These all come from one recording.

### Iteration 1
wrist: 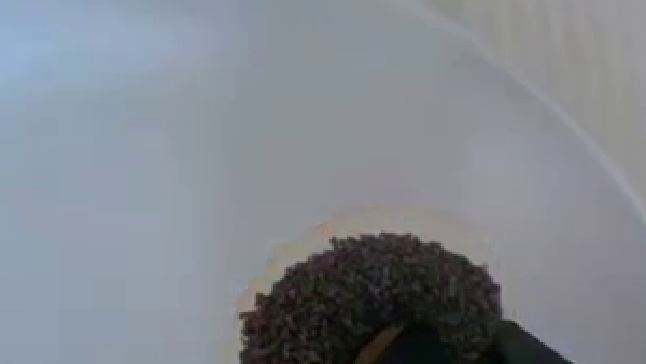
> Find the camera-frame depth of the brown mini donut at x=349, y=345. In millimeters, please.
101 mm

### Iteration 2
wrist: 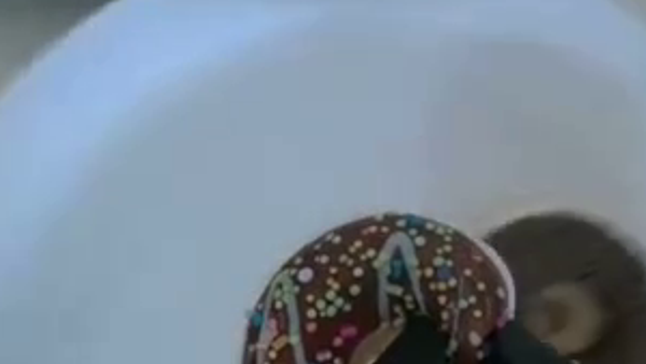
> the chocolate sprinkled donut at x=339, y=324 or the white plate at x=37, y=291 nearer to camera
the chocolate sprinkled donut

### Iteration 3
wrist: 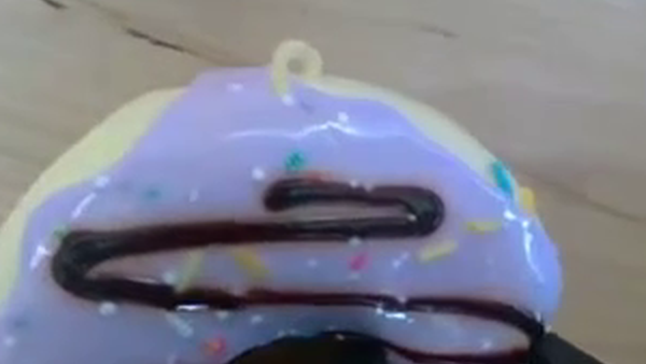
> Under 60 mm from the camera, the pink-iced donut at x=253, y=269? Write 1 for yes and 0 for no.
0
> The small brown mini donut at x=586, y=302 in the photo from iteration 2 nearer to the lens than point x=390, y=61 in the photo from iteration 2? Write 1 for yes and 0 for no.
1
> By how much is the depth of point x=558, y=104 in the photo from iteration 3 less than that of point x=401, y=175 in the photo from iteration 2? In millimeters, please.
42 mm
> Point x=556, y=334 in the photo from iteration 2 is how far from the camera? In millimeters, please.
138 mm
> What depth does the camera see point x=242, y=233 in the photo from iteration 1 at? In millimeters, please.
133 mm
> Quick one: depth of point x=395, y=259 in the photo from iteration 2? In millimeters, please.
102 mm
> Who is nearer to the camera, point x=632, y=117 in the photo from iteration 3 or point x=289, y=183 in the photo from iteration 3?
point x=289, y=183 in the photo from iteration 3
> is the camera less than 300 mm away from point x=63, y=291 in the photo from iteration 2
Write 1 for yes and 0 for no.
1
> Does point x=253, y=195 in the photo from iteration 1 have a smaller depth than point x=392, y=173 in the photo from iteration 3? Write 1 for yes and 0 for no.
0
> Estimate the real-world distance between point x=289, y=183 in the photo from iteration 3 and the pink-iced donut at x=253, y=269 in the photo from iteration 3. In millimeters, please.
11 mm
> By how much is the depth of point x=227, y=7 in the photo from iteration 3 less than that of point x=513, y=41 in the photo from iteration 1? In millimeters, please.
32 mm
